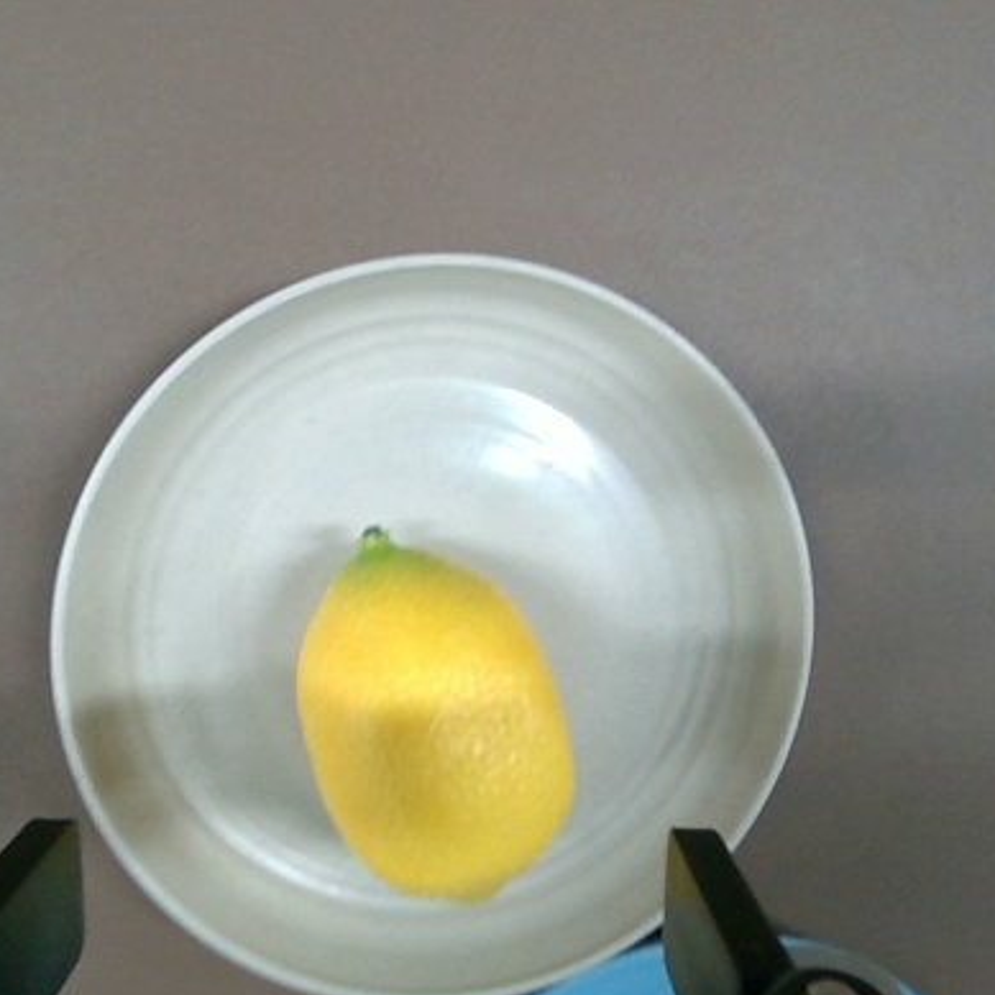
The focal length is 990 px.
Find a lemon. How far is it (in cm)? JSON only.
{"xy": [436, 720], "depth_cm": 21.4}
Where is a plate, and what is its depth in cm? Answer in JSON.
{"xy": [633, 441], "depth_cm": 26.2}
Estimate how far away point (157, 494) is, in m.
0.241
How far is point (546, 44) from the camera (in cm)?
26.1
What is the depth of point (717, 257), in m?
0.273
